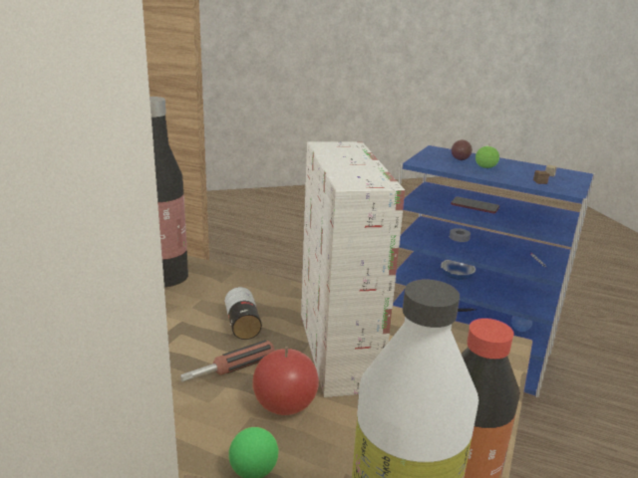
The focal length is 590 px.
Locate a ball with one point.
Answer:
(253,453)

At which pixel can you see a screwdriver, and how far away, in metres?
[233, 360], 0.593 metres

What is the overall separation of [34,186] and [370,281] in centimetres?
35.5

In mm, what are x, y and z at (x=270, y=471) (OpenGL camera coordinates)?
(-38, -185, -472)

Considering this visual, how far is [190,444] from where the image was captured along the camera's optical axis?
51.0 cm

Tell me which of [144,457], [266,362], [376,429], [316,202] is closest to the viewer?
[144,457]

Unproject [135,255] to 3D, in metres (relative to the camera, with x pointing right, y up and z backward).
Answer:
(-0.081, -0.007, -0.262)

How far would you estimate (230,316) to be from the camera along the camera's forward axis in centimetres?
65.7

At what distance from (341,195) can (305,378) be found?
16.8 centimetres

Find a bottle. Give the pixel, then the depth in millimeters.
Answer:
(417, 394), 320 millimeters

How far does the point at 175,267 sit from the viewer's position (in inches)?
29.53

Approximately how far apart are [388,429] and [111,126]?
213 mm

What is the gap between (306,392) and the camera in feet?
1.724

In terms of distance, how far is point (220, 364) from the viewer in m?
0.587

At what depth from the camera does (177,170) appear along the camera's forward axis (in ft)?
2.346

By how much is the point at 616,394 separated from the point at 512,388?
1.762 metres

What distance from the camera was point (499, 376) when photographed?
1.324ft

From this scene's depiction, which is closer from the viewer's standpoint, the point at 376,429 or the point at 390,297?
the point at 376,429

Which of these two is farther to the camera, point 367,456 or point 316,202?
point 316,202

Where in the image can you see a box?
[348, 260]

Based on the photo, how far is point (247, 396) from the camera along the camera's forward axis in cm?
56.9
